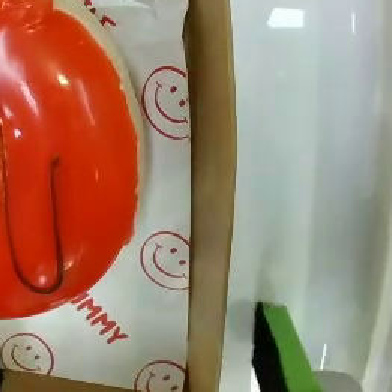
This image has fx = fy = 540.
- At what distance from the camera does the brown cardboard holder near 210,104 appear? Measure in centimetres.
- That's 11.4 cm.
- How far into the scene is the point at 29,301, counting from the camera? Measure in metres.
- 0.120 m from the camera.
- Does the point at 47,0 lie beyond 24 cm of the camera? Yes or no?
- no
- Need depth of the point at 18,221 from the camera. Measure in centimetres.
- Its depth is about 10.9 cm.
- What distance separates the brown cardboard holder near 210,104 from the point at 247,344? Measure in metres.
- About 0.078 m.
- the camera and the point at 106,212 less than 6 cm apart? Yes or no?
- no
